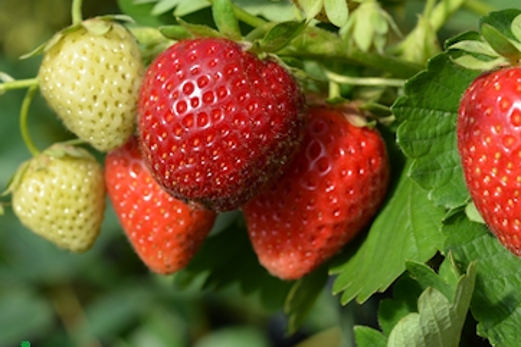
Q1. What is the direct line distance between the surface at (72, 74) and the pale green strawberry at (94, 81)?
A1. approximately 0.5cm

Q2. Between the surface at (281, 140) and the surface at (333, 239), how far is it?
A2. approximately 3.7cm

Q3. What's the distance to the pale green strawberry at (94, 81) from the camera position?
A3. approximately 31.3cm

